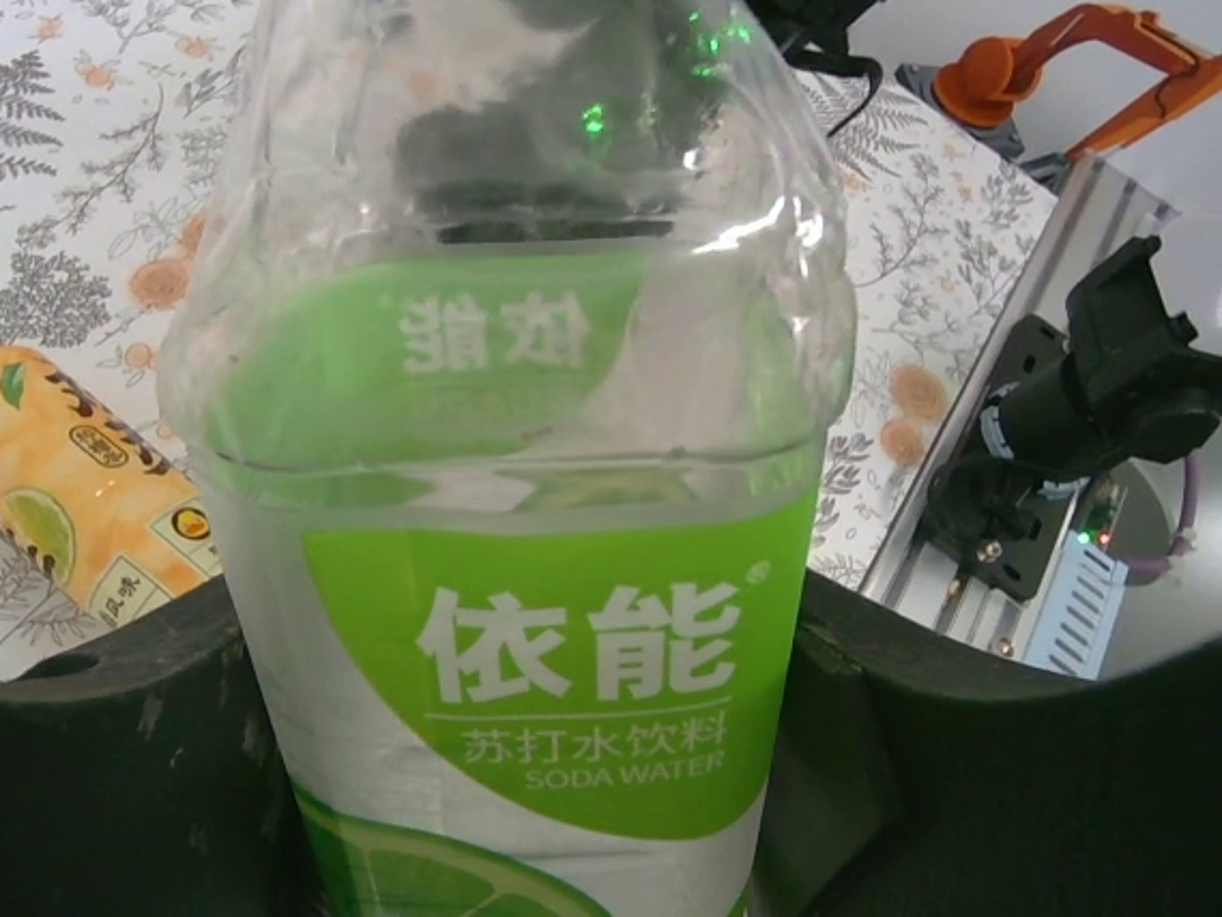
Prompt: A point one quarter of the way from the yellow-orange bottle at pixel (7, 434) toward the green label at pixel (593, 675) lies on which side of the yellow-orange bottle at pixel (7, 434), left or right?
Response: right

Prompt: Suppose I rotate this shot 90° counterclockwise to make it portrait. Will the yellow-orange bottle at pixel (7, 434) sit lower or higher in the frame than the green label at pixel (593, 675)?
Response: lower

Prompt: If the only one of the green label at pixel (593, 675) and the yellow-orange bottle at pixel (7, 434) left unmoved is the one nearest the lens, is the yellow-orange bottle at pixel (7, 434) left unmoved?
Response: no

